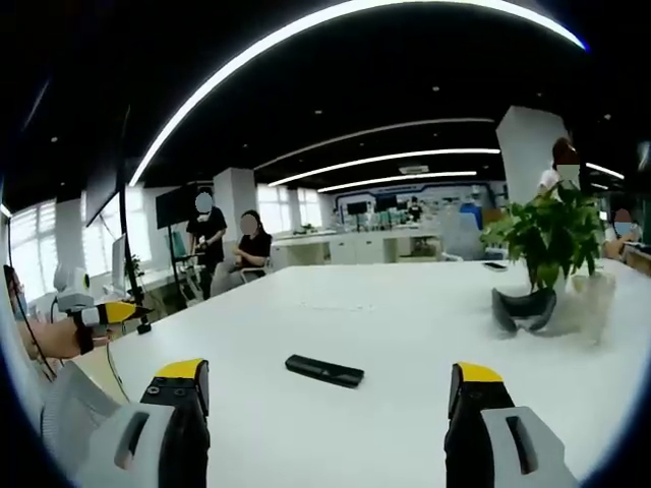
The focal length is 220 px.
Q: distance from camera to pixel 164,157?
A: Looking through the camera, pixel 164,157 is about 2.24 metres away.
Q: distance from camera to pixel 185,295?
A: Looking through the camera, pixel 185,295 is about 1.79 metres away.
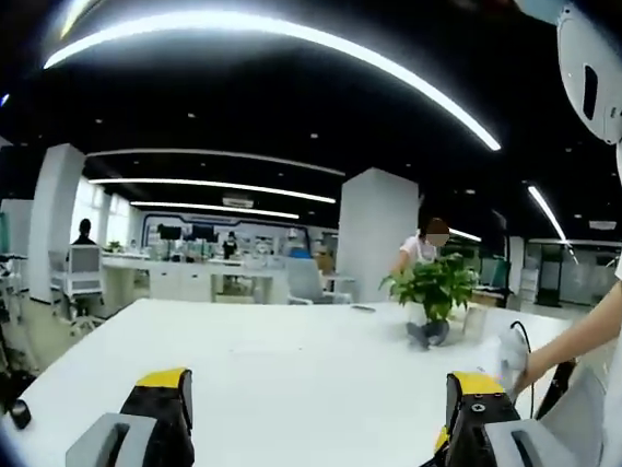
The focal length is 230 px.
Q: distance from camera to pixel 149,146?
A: Looking through the camera, pixel 149,146 is about 2.43 metres away.
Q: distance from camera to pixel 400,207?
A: Looking through the camera, pixel 400,207 is about 3.15 metres away.
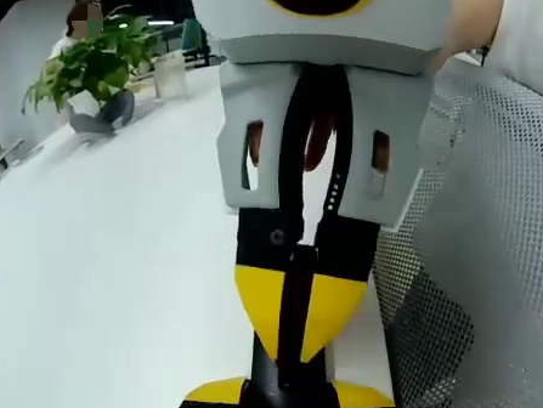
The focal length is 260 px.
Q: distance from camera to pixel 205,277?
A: Looking through the camera, pixel 205,277 is about 0.18 metres away.
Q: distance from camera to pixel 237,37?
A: Looking through the camera, pixel 237,37 is about 0.08 metres away.
